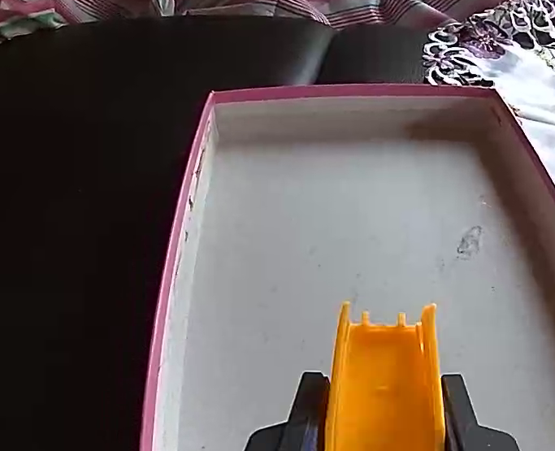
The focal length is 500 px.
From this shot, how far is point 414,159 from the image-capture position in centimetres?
29.4

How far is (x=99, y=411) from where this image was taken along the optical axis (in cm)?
20.3

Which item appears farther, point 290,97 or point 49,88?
point 49,88

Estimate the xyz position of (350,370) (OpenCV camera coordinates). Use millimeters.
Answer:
(15, 32, 105)

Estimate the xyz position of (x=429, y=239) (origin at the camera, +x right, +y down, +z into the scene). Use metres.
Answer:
(0.078, 0.007, 0.248)

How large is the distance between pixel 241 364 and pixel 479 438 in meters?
0.139

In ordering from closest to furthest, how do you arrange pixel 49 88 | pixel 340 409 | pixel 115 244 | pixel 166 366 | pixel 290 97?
pixel 340 409, pixel 166 366, pixel 115 244, pixel 290 97, pixel 49 88

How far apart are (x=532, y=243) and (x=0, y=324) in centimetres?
29.2

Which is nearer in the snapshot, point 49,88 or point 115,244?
point 115,244

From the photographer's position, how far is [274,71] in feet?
1.312

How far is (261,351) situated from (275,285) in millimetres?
36

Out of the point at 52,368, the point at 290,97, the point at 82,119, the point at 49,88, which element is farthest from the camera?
the point at 49,88

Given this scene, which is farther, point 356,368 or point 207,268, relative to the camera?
point 207,268

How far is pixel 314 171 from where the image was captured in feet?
0.962

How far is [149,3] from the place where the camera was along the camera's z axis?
1.775 feet

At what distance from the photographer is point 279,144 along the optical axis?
1.029ft

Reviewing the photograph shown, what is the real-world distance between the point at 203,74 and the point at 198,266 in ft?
0.707

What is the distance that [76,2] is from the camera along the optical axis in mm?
573

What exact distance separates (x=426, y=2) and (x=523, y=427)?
0.595 m

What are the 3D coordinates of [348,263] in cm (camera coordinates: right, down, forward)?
(3.4, 1.9, 24.2)

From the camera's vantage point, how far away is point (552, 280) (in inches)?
8.69

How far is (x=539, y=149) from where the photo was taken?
0.308 meters

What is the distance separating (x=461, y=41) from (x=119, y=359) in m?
0.387
